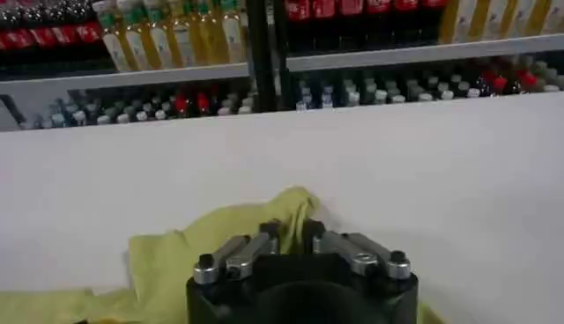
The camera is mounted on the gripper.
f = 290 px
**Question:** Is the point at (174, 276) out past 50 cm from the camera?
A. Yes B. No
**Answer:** B

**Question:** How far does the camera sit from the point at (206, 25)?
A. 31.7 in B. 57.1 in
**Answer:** A

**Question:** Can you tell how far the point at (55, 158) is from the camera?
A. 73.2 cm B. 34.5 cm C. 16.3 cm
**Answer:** B

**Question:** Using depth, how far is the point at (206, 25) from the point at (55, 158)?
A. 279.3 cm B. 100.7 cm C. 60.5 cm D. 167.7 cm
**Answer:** C

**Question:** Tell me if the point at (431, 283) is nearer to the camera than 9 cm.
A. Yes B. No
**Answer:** B

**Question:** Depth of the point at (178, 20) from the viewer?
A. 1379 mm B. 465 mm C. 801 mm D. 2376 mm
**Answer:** C

